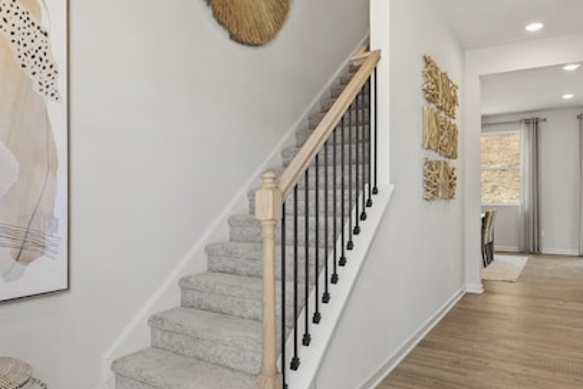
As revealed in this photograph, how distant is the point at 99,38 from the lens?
92.8 inches

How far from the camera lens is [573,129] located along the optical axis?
903cm

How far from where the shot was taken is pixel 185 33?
2929 mm

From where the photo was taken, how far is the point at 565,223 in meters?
9.10

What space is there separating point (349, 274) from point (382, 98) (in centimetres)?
117

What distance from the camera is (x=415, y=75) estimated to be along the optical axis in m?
3.42

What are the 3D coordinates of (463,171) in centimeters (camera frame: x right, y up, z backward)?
(183, 25, -516)

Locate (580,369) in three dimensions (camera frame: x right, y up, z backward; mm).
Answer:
(1821, -1111, -3120)

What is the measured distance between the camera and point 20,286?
2000 mm

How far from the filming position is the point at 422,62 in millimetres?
3599

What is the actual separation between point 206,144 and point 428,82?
5.81 ft

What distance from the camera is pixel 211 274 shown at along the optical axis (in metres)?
2.99

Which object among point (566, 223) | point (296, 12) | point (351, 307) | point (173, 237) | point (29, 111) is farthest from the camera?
point (566, 223)

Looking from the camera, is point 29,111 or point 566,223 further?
point 566,223

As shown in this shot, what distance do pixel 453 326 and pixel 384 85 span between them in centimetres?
223

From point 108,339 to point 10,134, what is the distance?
1194 mm

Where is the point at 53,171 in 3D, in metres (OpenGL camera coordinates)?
(-1.14, 0.11, -2.11)

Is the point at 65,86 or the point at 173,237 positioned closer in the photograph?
the point at 65,86

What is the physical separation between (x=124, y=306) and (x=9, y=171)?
99 centimetres

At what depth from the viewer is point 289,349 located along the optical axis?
87.4 inches

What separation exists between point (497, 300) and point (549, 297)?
0.63 meters

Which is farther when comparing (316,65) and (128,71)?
(316,65)

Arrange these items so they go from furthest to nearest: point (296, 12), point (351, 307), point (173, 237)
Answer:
1. point (296, 12)
2. point (173, 237)
3. point (351, 307)
